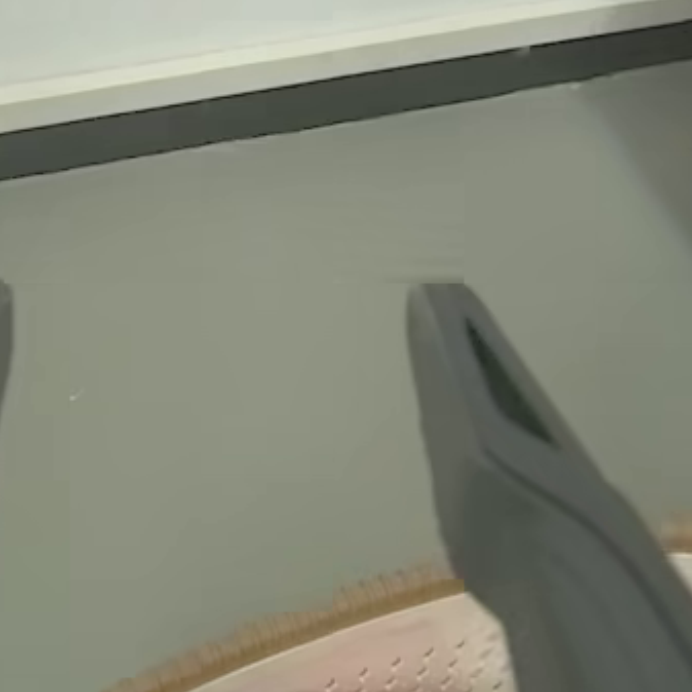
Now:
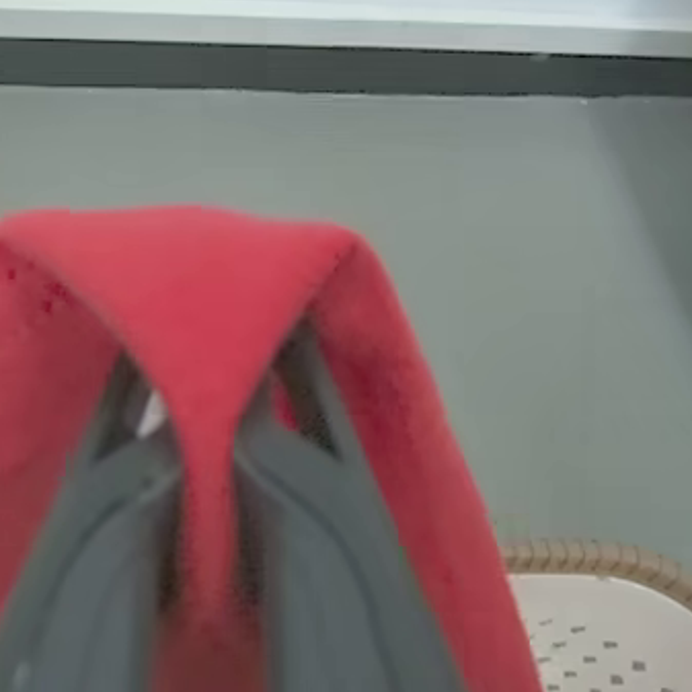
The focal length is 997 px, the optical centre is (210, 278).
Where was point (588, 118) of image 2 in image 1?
[583, 102]
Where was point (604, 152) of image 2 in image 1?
[607, 133]
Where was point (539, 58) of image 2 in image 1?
[517, 52]
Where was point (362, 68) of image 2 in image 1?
[344, 96]
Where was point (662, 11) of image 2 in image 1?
out of view
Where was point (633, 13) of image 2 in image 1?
out of view
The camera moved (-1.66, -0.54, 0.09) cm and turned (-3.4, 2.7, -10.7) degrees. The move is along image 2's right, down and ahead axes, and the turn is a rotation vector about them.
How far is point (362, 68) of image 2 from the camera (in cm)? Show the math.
Match in image 1: (344, 96)
Lens distortion: small
Corrected for the turn = (344, 96) rotated by (3.4, -2.7, 10.7) degrees = (335, 60)
Shift in x = 335 - 362 = -27 px
Pixels from centre = 335 - 210 = 125 px
Depth = (focal length × move right - pixels from centre × move ahead) / shift = (997 × (-1.66) - 125 × 0.09) / (-27) = (-1655.02 - 11.25) / (-27) = -1666.27 / (-27) = 61.7 cm
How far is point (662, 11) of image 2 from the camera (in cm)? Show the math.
Match in image 1: out of view, so can't triangulate
Estimated depth ≈ 63.3 cm
